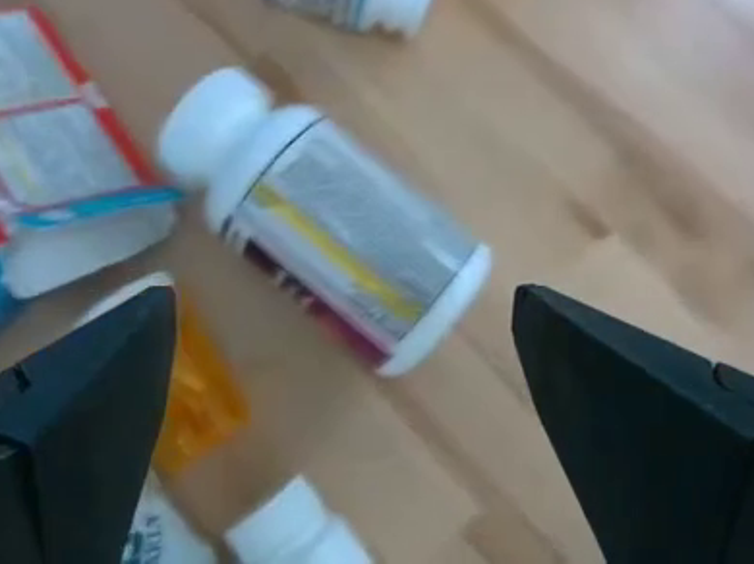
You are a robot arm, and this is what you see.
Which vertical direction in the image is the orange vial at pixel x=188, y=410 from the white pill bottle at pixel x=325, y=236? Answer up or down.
Down
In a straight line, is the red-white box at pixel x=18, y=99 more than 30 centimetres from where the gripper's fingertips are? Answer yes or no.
No
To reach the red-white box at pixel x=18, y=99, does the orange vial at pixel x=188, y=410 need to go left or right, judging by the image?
Left
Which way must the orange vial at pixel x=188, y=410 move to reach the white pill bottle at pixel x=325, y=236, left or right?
Right
